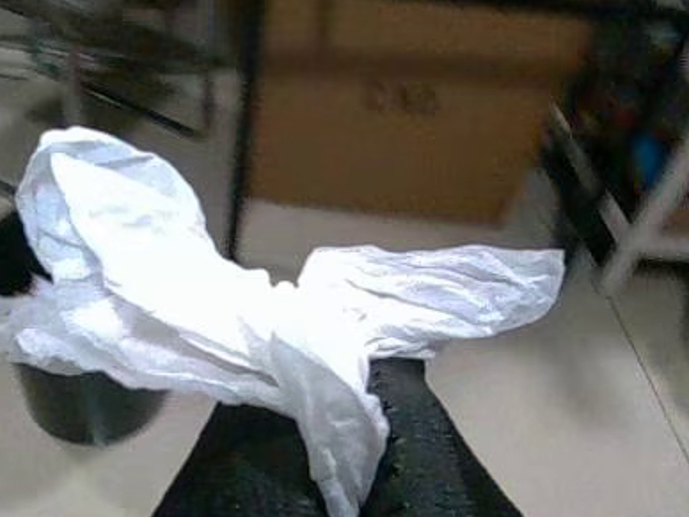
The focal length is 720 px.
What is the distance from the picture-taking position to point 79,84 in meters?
1.007

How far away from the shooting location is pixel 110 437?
2.934 feet

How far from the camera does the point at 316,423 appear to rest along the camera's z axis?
6.3cm

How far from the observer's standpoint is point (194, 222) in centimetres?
8.9

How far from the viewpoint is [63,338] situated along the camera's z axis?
8.1 cm

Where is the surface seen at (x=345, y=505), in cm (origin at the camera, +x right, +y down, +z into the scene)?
(0.0, 2.1, 6.1)

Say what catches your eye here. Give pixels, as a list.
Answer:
- crumpled white tissue (231,299)

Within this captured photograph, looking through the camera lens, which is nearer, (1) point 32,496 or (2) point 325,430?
(2) point 325,430

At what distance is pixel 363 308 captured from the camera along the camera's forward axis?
83 mm

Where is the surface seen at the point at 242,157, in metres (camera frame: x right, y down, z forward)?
(-0.150, -0.147, 1.053)

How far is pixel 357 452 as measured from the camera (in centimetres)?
6.2

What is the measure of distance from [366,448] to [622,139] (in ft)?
3.718

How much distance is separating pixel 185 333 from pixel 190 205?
0.027 m

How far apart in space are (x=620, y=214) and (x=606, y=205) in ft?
0.113

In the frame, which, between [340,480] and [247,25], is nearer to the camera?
[340,480]

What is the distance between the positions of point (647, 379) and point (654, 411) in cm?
6.3

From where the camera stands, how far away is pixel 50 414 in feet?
2.809
